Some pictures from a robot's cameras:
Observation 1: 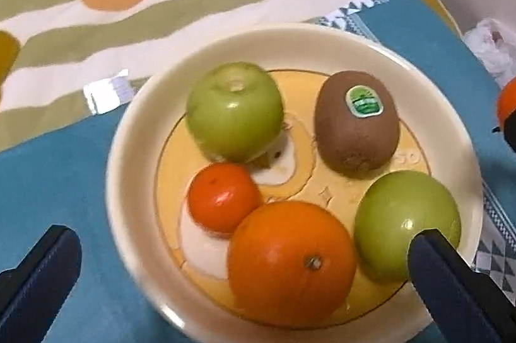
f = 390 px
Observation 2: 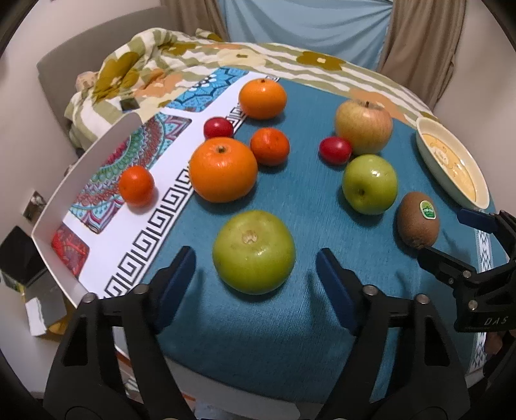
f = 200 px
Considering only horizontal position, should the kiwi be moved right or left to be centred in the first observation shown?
left
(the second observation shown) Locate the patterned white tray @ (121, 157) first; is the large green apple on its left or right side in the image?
right
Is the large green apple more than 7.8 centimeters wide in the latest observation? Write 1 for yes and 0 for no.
0
